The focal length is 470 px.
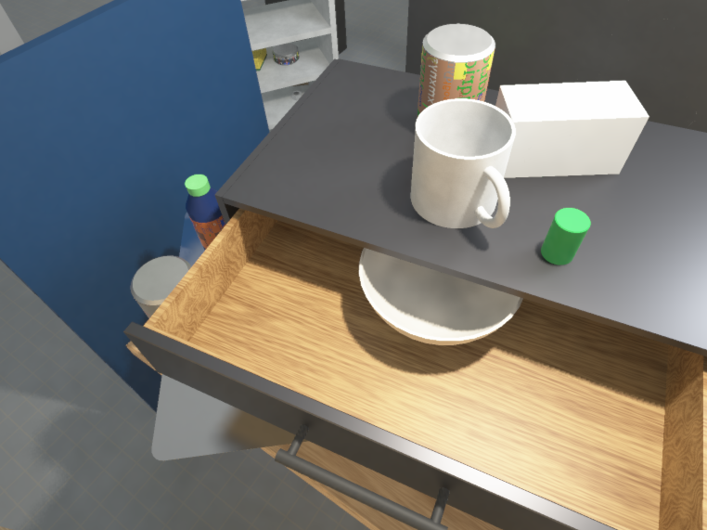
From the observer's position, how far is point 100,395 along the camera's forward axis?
4.323 feet

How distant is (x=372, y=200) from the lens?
502mm

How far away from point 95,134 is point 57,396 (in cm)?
91.6

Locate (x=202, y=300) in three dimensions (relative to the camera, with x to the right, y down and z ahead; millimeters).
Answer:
(-164, 38, 514)

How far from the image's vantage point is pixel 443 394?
1.526ft

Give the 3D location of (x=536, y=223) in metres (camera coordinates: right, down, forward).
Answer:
(0.184, -0.042, 0.472)

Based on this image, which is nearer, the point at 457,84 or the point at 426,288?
the point at 457,84

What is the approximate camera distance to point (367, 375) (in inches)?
18.94

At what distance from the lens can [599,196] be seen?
1.611 feet

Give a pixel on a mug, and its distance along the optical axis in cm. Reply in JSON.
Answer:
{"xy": [459, 178], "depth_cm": 42.1}

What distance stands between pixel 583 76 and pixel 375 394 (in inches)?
27.05

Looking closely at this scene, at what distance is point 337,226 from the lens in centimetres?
48.0

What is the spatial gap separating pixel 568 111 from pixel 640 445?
1.053ft

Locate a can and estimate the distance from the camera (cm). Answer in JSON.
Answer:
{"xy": [455, 64], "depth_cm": 46.8}

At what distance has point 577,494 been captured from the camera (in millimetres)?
406

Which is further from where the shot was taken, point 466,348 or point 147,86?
point 147,86

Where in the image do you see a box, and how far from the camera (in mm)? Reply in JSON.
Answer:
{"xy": [571, 127], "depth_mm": 462}

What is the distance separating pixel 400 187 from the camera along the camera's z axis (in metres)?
0.512

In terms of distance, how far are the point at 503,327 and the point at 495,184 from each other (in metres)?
0.177

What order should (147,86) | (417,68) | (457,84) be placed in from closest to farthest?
(457,84) → (147,86) → (417,68)

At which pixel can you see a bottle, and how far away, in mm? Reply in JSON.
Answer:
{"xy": [203, 209], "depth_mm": 654}
